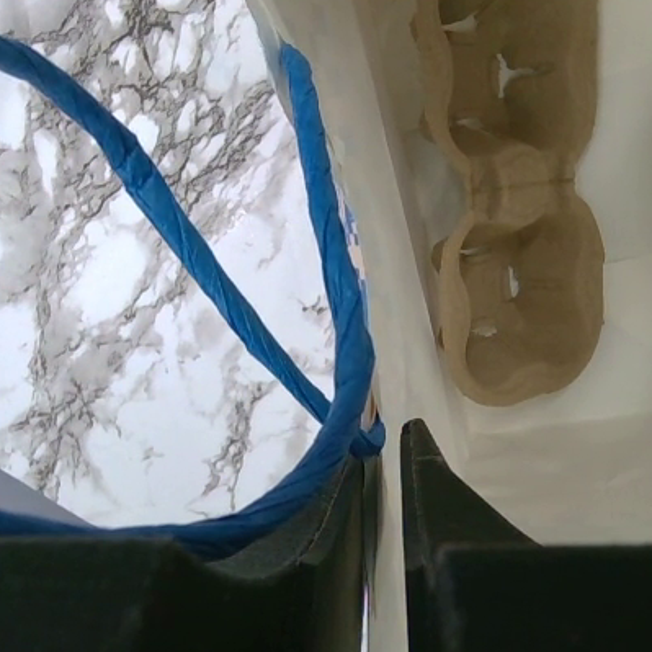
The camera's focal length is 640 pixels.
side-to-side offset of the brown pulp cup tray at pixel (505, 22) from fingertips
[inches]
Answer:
Right 2.1 inches
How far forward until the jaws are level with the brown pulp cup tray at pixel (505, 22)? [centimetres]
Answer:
25.2 centimetres
